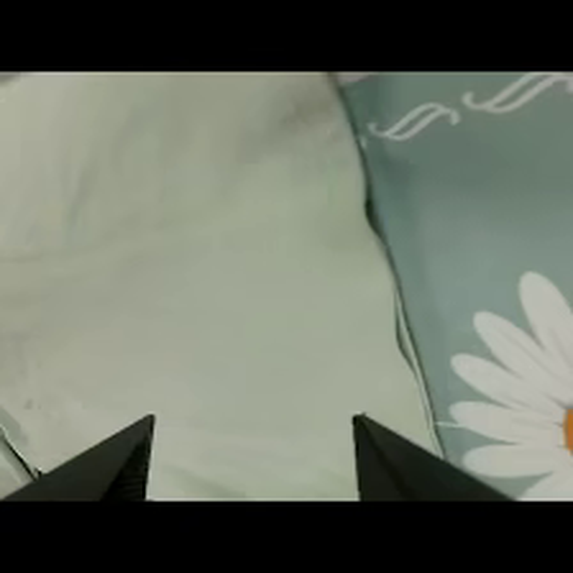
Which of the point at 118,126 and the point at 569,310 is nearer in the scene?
the point at 569,310

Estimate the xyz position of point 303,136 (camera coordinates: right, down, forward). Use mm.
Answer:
(21, -71, 229)

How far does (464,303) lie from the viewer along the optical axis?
8.33 inches

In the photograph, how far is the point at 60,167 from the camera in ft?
1.11

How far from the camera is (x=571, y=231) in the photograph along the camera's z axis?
18.2cm

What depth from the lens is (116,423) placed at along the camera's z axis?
401mm

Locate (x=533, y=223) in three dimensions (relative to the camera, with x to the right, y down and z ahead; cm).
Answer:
(9.1, -3.0, 18.8)

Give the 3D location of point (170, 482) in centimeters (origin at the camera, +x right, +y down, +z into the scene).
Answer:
(-5.1, 10.6, 38.1)

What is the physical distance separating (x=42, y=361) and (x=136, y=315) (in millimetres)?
132

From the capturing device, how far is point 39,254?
0.39 m

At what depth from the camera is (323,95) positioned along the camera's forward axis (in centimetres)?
21.7

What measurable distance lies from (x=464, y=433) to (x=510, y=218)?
87mm

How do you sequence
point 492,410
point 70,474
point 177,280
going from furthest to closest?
point 177,280, point 492,410, point 70,474

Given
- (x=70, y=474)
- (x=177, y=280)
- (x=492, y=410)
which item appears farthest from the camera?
(x=177, y=280)

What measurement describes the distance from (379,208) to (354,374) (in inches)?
3.03

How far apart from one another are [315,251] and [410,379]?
66 millimetres

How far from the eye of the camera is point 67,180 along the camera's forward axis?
33.8 cm

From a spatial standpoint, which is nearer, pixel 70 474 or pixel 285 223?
pixel 70 474

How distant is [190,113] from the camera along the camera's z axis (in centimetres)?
26.0

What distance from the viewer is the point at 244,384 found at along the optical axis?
0.30 meters

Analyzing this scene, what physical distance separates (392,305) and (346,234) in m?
0.03

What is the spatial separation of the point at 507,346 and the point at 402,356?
4.3 cm
